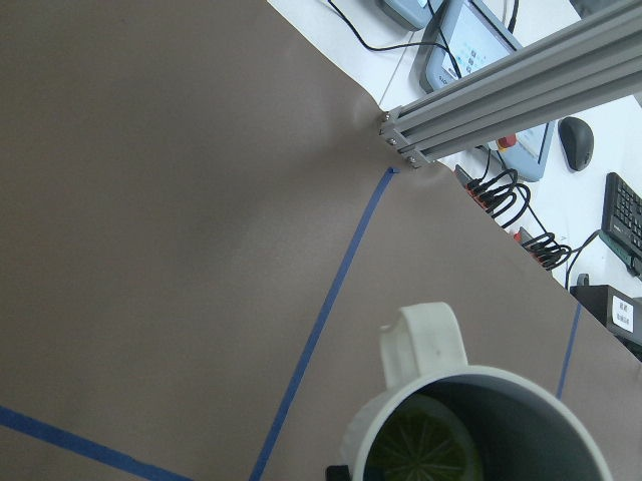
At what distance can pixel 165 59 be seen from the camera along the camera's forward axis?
0.382 metres

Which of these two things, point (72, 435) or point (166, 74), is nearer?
point (72, 435)

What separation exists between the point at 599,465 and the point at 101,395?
0.304 metres

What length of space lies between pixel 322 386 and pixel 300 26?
44.1 cm

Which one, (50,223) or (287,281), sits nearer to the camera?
(50,223)

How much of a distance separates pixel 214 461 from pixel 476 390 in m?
0.252

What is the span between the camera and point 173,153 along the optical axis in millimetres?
377

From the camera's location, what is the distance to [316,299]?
438mm

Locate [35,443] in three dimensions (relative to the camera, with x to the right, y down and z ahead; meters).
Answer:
(-0.187, 0.131, 0.304)

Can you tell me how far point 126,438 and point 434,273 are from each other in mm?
349

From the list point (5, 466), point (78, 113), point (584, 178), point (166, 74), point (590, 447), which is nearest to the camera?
point (590, 447)

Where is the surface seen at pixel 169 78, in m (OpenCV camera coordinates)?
(-0.125, -0.135, 0.382)

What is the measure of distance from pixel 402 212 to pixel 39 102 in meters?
0.348

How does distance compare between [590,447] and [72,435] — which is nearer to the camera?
[590,447]

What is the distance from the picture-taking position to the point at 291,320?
1.378ft

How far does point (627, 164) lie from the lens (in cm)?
107.8

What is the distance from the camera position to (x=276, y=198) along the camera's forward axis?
0.425 m

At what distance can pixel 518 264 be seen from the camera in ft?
2.035

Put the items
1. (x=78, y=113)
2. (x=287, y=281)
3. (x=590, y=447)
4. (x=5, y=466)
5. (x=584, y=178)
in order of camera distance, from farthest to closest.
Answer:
(x=584, y=178)
(x=287, y=281)
(x=78, y=113)
(x=5, y=466)
(x=590, y=447)

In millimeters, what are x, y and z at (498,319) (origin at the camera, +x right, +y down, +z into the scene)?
(221, 95, 585)

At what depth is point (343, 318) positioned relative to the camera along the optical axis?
45.3cm

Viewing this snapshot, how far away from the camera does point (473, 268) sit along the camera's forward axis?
570 millimetres

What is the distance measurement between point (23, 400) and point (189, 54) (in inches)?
11.40
